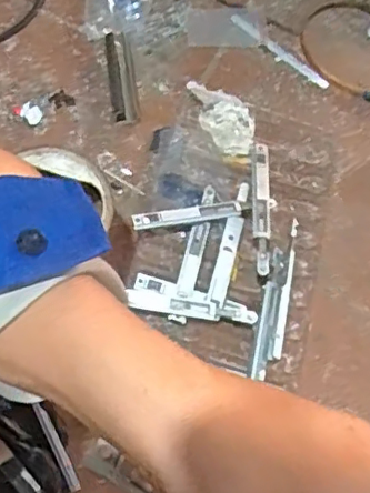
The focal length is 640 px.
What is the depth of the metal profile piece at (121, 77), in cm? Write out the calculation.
Edge pixels: (116, 33), (127, 123)
True size ≈ 12.8 cm
Size in pixels = √((127 − 116)² + (123 − 33)²) = 91 px
Distance from the camera = focal length × true size / size in pixels = 640 × 12.8 / 91 = 90.0 cm
